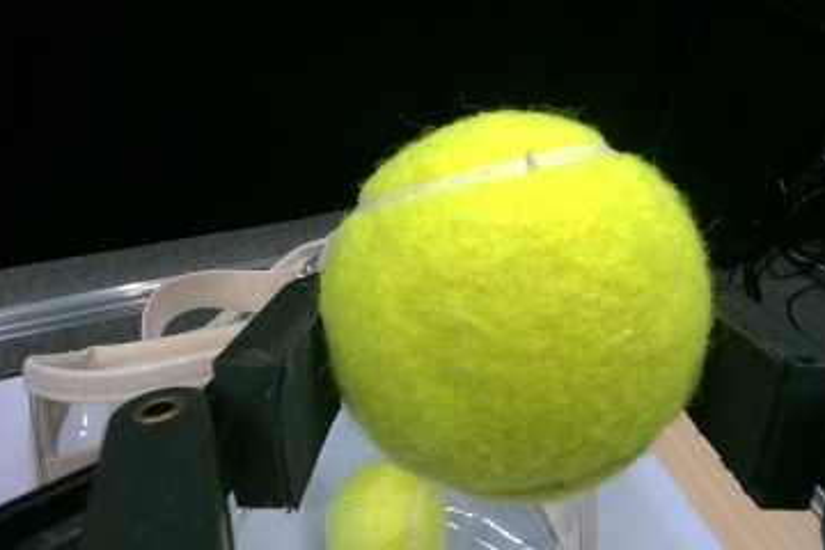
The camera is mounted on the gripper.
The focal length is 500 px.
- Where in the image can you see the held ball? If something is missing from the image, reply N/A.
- (x=516, y=305)
